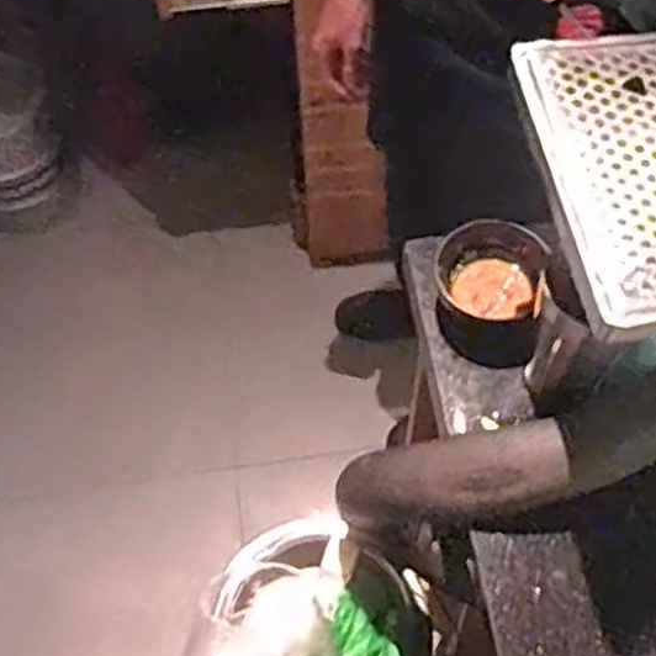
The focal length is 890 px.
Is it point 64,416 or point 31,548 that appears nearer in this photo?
point 31,548

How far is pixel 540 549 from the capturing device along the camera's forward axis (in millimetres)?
727

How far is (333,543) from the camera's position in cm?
93.2

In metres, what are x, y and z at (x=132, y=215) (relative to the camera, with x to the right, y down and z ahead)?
(-0.391, -0.226, 1.811)

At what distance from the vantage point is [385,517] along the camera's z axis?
0.791 meters

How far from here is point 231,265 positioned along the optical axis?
1.765 metres

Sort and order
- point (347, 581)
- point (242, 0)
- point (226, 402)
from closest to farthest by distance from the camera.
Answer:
point (347, 581), point (242, 0), point (226, 402)

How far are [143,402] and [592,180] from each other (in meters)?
1.230

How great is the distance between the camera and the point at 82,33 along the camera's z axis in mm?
1732

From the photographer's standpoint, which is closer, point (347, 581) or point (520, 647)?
point (520, 647)

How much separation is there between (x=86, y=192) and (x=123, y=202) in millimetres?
73

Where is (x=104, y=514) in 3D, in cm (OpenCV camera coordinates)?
(-38.2, 31.9, 153.7)

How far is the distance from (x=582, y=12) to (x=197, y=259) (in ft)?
3.663

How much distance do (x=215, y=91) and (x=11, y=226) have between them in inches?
18.71

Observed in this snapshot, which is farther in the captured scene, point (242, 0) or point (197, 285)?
point (197, 285)

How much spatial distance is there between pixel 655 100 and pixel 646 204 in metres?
0.100

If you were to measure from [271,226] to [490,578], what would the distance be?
116.3 cm

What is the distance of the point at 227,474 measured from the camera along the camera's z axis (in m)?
1.568

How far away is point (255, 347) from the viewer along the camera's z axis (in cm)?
170.0

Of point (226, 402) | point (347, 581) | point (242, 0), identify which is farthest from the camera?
point (226, 402)

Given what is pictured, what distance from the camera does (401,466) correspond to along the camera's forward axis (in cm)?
76.7

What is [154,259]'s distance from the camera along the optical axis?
1.792 m

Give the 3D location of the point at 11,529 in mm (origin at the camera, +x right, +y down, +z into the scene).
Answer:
(-528, 337, 1511)
